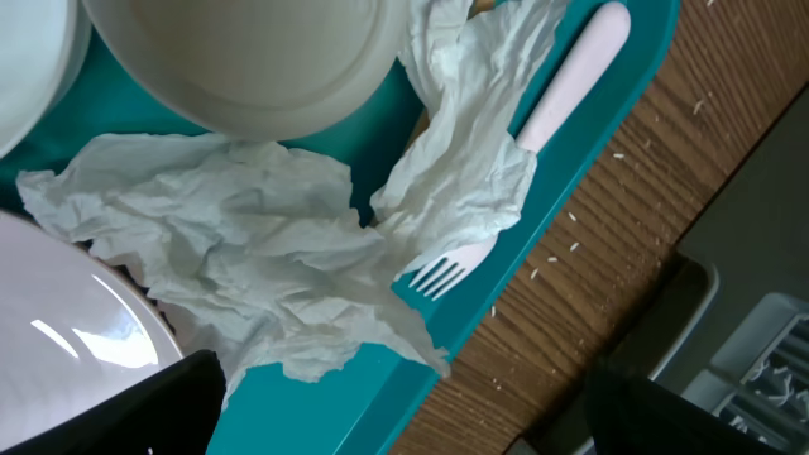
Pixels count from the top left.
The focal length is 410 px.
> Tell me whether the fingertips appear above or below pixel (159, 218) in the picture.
below
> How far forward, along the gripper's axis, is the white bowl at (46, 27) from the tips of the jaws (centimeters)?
6.5
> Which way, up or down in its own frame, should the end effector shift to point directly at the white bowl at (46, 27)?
up
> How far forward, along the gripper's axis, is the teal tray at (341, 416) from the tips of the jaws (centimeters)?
7.7
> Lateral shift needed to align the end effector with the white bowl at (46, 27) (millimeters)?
left: 107
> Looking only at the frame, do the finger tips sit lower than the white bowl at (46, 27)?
yes
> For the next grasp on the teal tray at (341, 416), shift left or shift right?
left
